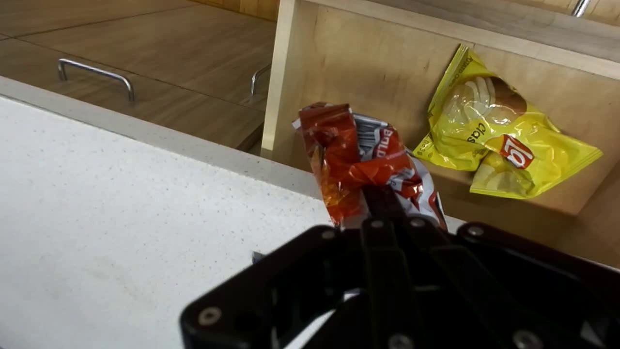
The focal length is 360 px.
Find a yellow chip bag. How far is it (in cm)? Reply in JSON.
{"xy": [513, 130], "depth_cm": 35.3}
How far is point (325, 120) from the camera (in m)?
0.186
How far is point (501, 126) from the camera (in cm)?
35.5
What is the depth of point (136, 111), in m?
0.421
